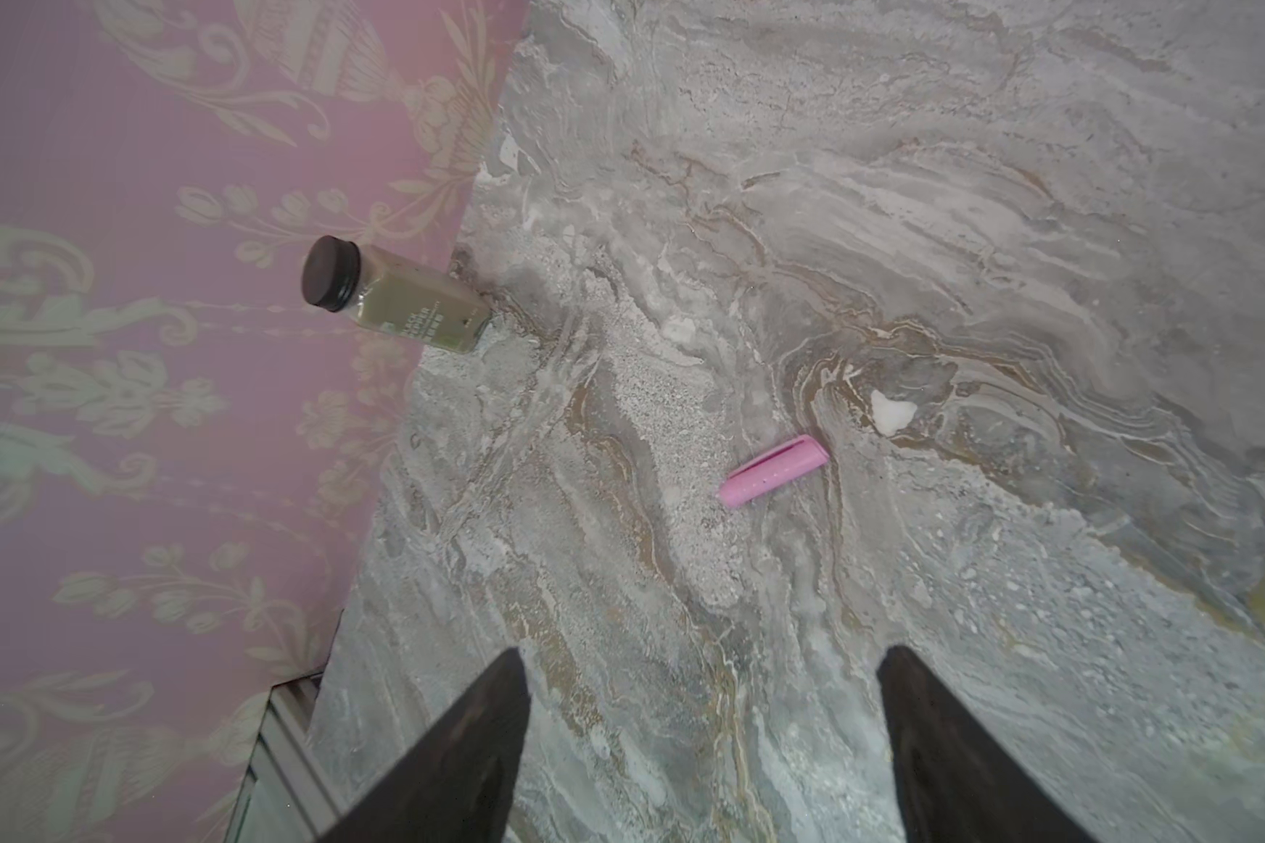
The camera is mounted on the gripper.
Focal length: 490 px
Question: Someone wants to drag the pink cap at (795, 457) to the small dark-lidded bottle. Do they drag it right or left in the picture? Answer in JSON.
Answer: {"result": "left"}

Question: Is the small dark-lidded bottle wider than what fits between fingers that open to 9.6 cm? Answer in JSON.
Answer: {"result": false}

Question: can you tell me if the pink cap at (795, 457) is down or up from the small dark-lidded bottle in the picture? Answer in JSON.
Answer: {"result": "down"}

